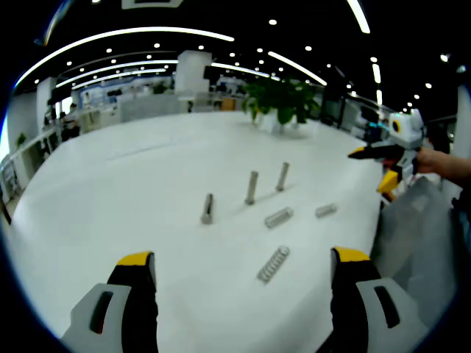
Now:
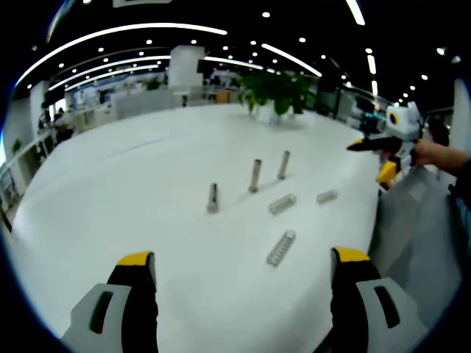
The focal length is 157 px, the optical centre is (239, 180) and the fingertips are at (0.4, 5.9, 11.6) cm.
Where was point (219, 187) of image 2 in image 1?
[215, 198]
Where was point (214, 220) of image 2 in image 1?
[208, 231]
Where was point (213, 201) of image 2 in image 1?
[207, 212]
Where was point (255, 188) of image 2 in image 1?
[251, 200]
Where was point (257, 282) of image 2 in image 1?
[246, 297]
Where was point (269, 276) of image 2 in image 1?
[261, 291]
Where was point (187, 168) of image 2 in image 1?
[185, 177]
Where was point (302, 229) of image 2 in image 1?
[297, 243]
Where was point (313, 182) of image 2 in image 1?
[312, 194]
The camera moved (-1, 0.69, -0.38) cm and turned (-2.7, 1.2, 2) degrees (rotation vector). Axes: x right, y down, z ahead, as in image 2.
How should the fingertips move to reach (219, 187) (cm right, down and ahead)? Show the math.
In image 1: (215, 198)
Lens distortion: small
With the camera's turn undone = (215, 198) rotated by (2.7, -1.2, -2) degrees = (212, 191)
Parallax in x = 212 - 219 = -7 px, too small to triangulate
Depth by eye ≈ 26.9 cm
Right of the camera = (x - centre x) * depth / focal length = (219 - 239) * 26.9 / 157 = -3.4 cm
Down from the camera = (y - centre y) * depth / focal length = (187 - 180) * 26.9 / 157 = 1.2 cm
From the fingertips = (right, down, depth) - fingertips = (-3.4, 1.2, 26.9) - (0.4, 5.9, 11.6) = (-3.8, -4.7, 15.3) cm
Between the fingers? no
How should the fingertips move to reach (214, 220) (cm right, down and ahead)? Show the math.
In image 1: (208, 231)
Lens distortion: small
With the camera's turn undone = (208, 231) rotated by (2.7, -1.2, -2) degrees = (207, 224)
Parallax in x = 207 - 214 = -7 px, too small to triangulate
Depth by eye ≈ 20.7 cm
Right of the camera ≈ -3.5 cm
Down from the camera ≈ 5.5 cm
From the fingertips = (right, down, depth) - fingertips = (-3.5, 5.5, 20.7) - (0.4, 5.9, 11.6) = (-3.9, -0.4, 9.1) cm
Between the fingers? no
